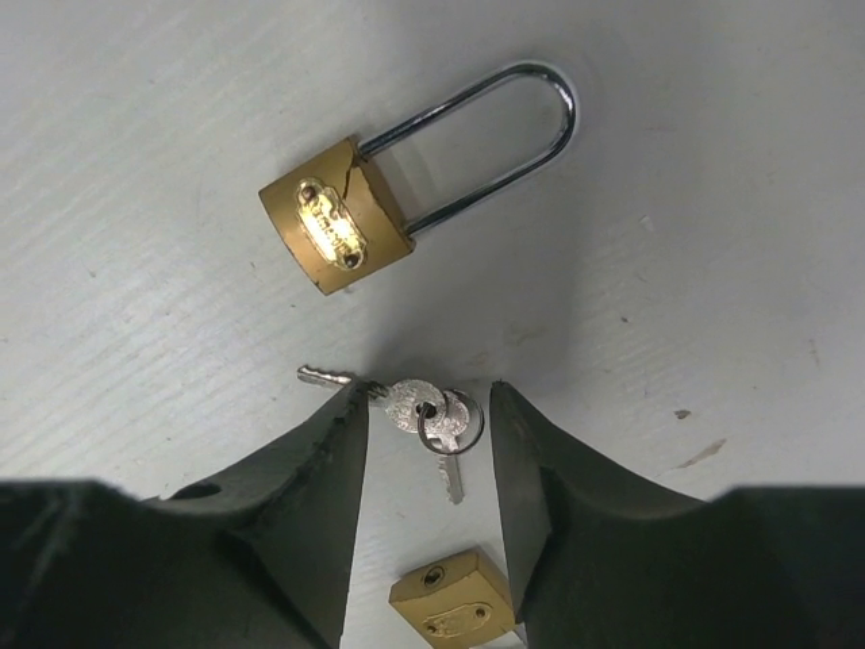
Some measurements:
Right now, the brass long-shackle padlock at 334,212 is 2.2 inches from the gripper tips.
To line the gripper up with the small brass padlock at 454,601, it needs to move 0.3 inches right.
